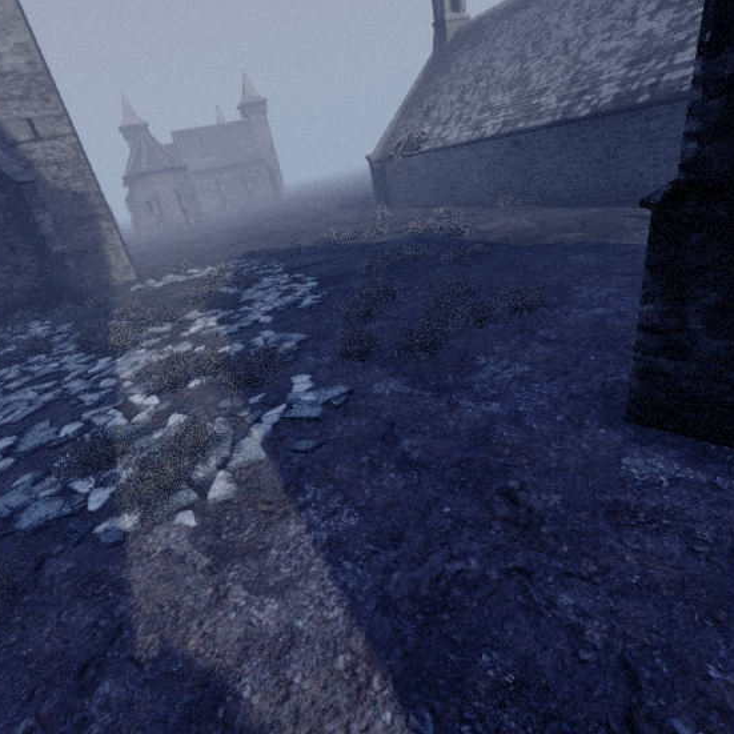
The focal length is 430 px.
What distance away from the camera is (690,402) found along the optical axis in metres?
3.97

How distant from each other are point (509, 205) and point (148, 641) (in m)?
19.6

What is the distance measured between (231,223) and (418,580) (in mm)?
48108

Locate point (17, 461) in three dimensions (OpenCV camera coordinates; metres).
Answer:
(-5.18, 1.40, 6.28)

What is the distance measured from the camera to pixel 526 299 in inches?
302

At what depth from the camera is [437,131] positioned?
23.0 m

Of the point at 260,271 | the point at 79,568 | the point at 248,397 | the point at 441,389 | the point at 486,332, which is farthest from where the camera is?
the point at 260,271

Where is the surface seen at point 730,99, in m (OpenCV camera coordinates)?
(2.50, -1.84, 2.97)

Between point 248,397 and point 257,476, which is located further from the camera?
point 248,397

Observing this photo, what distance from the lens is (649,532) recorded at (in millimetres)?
3289

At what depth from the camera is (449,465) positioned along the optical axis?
14.5 feet

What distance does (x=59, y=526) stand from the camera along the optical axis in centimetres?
477

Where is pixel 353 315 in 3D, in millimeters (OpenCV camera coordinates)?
(-278, -1079, 8886)

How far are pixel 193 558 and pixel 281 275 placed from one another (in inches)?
471

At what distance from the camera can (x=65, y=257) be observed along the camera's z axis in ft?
55.9

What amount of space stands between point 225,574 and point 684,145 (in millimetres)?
5058

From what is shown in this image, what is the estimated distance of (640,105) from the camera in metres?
13.4

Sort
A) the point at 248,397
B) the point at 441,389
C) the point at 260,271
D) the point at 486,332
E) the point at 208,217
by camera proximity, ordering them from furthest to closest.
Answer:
the point at 208,217, the point at 260,271, the point at 486,332, the point at 248,397, the point at 441,389

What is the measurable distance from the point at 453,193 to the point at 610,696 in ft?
76.4

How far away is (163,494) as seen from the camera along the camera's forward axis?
4.46 meters

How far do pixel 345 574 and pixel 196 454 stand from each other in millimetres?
2815

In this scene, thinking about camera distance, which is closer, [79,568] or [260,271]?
[79,568]

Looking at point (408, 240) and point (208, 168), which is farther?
point (208, 168)
